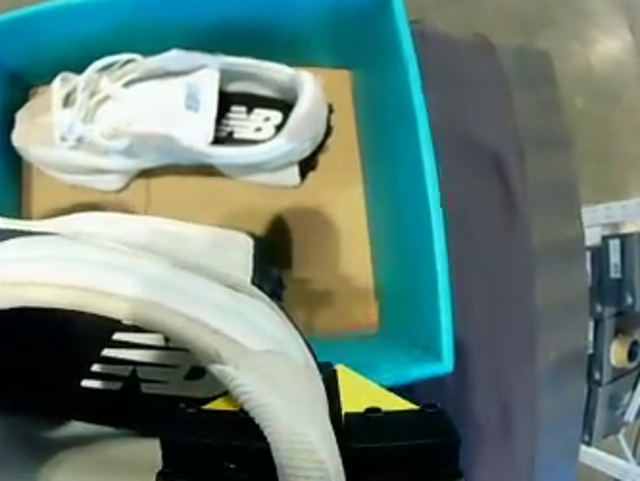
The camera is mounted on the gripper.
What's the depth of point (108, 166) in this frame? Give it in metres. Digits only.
0.297
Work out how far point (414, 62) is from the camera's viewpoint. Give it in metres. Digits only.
0.273
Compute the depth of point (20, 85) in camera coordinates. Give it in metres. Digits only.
0.308
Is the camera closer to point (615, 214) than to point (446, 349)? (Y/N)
N
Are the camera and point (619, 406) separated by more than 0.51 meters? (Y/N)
Y
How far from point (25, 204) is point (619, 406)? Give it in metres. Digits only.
1.539
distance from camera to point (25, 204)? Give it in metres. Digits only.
0.329
